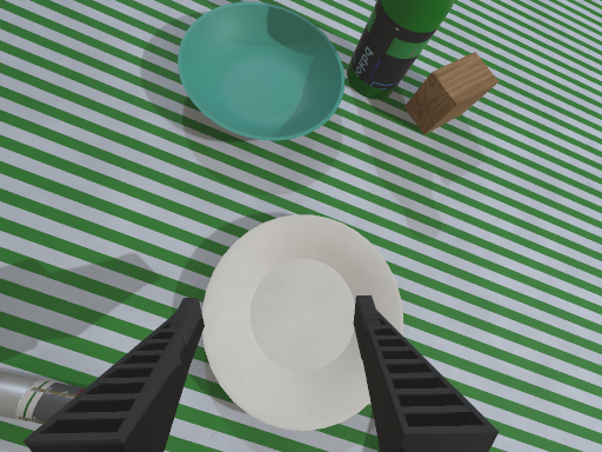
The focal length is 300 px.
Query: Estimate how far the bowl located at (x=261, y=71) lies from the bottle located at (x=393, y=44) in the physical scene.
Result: 4.7 inches
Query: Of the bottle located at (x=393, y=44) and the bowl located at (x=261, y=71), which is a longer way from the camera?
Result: the bowl
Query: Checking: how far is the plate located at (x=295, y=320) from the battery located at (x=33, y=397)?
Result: 6.3 inches
